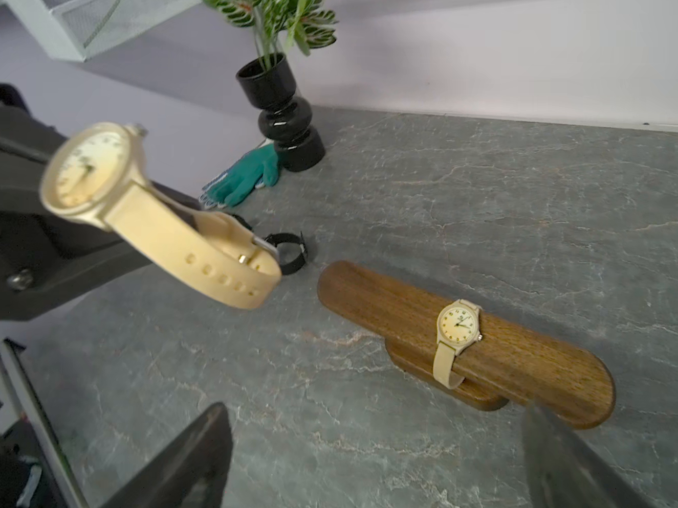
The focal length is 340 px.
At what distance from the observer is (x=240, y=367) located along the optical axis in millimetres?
429

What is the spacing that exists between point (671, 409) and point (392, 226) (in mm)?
334

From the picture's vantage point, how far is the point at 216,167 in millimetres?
800

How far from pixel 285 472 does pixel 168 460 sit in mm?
295

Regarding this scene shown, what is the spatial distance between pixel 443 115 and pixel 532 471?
2.129ft

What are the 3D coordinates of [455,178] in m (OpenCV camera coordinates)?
(0.180, -0.109, 0.505)

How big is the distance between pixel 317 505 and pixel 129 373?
0.31 metres

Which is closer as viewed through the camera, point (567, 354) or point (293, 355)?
point (567, 354)

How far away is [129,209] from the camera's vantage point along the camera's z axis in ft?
0.31

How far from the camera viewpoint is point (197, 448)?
86 millimetres

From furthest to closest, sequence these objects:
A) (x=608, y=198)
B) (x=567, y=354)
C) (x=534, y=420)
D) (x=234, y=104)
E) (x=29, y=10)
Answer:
(x=234, y=104) → (x=29, y=10) → (x=608, y=198) → (x=567, y=354) → (x=534, y=420)

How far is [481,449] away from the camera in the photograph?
0.28 meters

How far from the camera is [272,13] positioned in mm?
439

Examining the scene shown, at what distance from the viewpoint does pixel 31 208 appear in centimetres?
11.1

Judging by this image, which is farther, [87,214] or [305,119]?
[305,119]

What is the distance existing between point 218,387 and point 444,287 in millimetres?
282

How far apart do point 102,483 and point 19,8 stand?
1.872 feet

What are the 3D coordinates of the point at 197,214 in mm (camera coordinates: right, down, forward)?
(-43, -12, 110)

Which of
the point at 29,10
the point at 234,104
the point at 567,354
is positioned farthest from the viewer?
the point at 234,104

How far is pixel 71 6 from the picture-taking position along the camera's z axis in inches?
18.15

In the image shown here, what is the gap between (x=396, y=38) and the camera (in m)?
0.60

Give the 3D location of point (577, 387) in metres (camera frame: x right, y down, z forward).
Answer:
(0.156, 0.081, 0.215)
